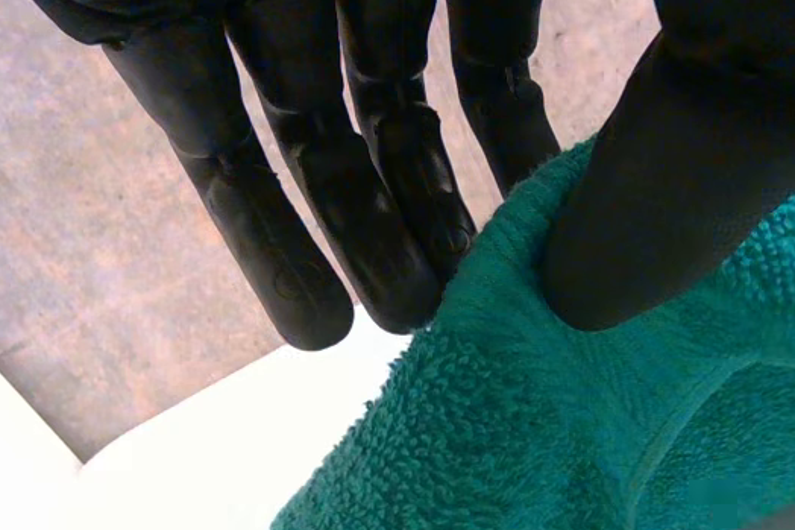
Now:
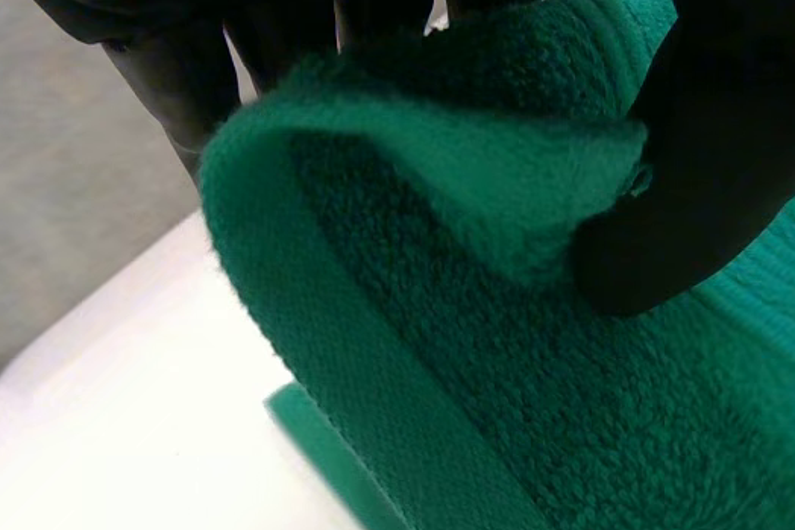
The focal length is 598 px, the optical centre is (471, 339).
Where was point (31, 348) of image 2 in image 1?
[119, 441]
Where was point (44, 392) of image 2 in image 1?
[114, 496]
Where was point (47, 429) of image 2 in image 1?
out of view
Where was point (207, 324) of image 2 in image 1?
[256, 478]
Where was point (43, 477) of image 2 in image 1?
out of view
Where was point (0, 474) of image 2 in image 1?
out of view
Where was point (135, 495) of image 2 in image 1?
out of view
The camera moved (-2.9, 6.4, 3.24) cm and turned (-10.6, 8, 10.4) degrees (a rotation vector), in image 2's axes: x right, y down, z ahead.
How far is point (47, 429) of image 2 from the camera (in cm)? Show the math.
In image 1: out of view, so can't triangulate
Depth ≈ 40.8 cm
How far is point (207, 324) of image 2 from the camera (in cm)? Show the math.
In image 1: (256, 478)
Lens distortion: small
Corrected for the turn = (256, 478) rotated by (10.6, -8, -10.4) degrees = (185, 415)
Disparity in y = 415 − 324 = 91 px
Pixels from centre = 415 − 339 = 76 px
Depth = (focal length × move down − pixels from centre × move ahead) ÷ disparity = (598 × 6.4 − 76 × 3.24) ÷ 91 = (3827.2 − 246.24) ÷ 91 = 3580.96 ÷ 91 = 39.4 cm
